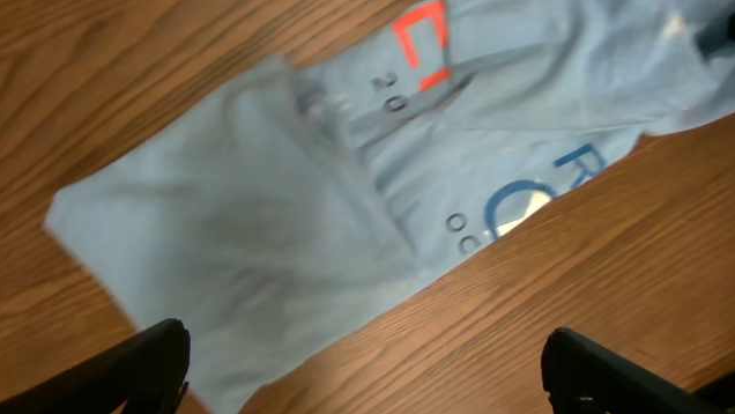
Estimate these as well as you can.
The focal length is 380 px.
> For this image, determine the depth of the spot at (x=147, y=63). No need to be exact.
Roughly 9in.
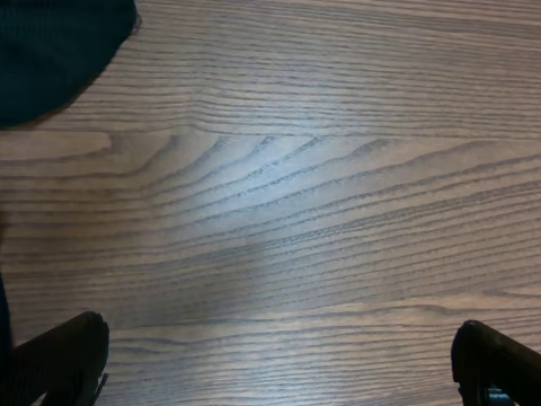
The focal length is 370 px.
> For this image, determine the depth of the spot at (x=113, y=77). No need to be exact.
Roughly 9in.
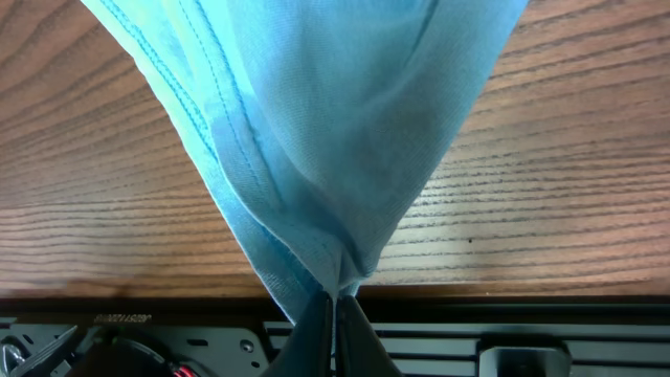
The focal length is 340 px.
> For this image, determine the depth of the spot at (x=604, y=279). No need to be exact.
Roughly 7in.
